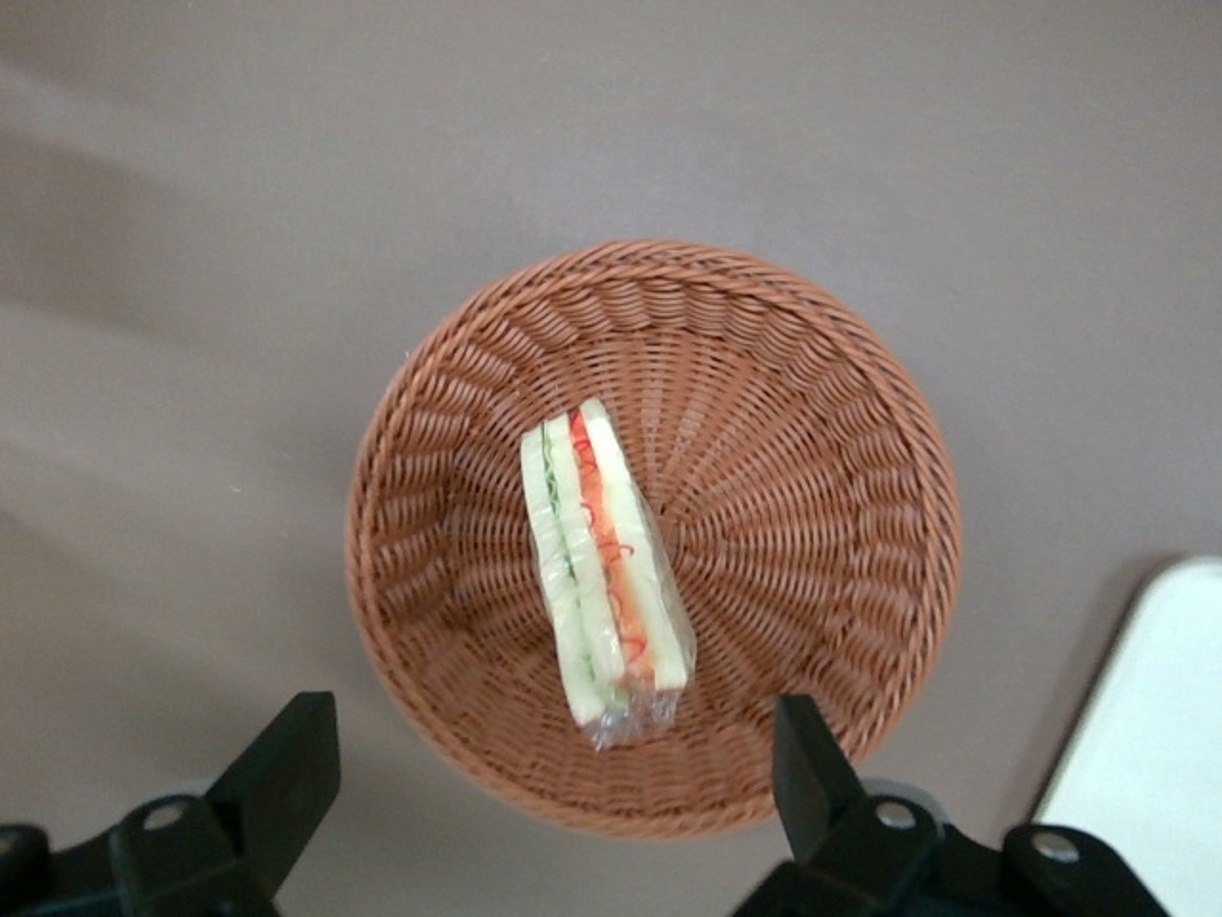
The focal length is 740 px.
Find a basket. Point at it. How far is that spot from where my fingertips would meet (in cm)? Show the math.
Where the fingertips would meet: at (561, 705), depth ≈ 16.3 cm
Basket: at (821, 478), depth ≈ 39.0 cm
Forward = object depth - fingertip depth = 39.0 - 16.3 = 22.7 cm
Right of the fingertips ≈ 12.0 cm
Down from the fingertips ≈ -4.7 cm
Straight-line distance = √(forward² + right² + down²) = √(22.7² + 12.0² + (-4.7)²) = 26.1 cm
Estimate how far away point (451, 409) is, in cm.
37.4
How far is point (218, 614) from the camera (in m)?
0.424
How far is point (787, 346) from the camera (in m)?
0.362
